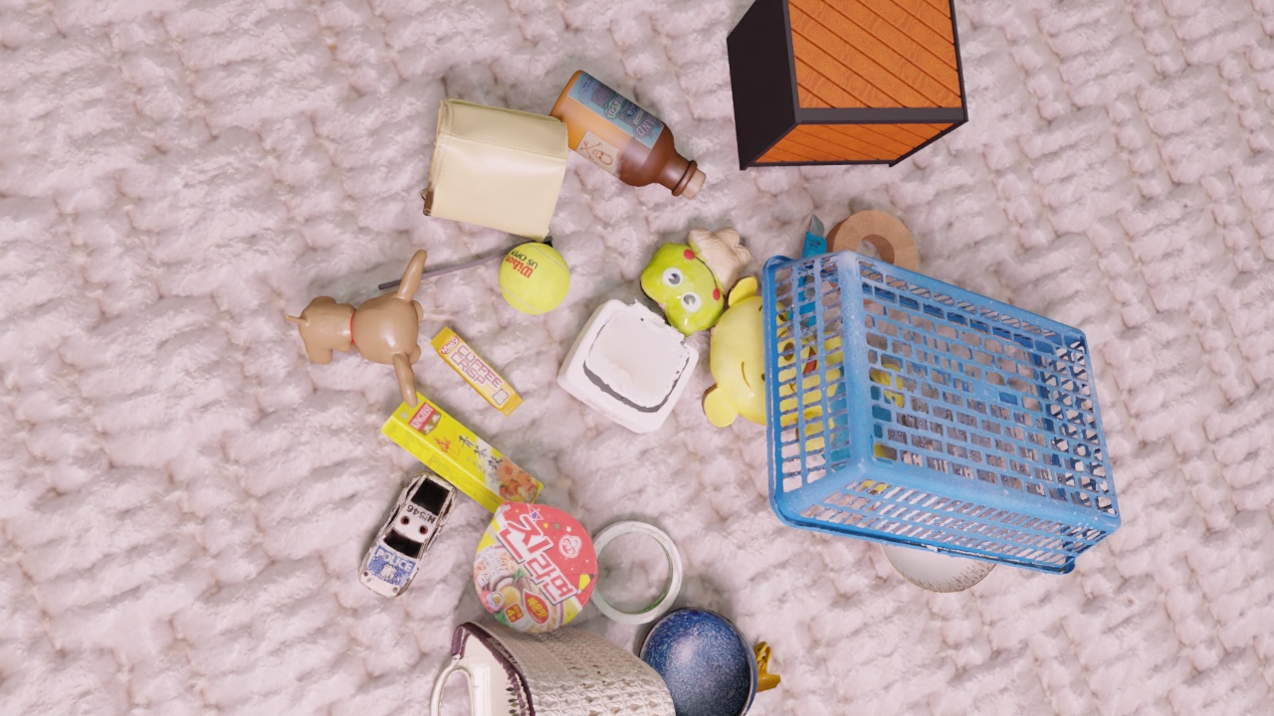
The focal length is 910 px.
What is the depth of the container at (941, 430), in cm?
83.3
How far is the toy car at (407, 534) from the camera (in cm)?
80.0
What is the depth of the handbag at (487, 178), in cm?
81.8
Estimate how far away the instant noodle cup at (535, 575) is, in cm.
78.3
